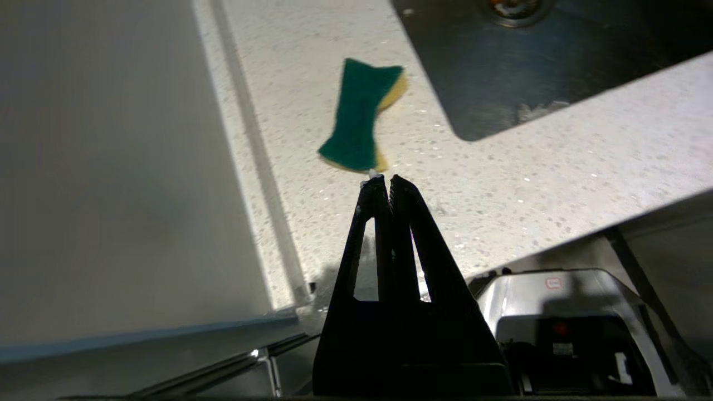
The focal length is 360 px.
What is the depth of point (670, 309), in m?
0.87
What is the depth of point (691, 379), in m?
0.76
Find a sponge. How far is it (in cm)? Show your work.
Location: (372, 84)
Edge pixels: (350, 169), (374, 67)
Span in the image = sqrt((374 - 350)^2 + (169 - 67)^2) = 105 px
True span ≈ 8.8 cm
Depth = focal length * true span / span in the image = 360 * 8.8 / 105 = 30.2 cm
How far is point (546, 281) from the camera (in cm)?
85.8
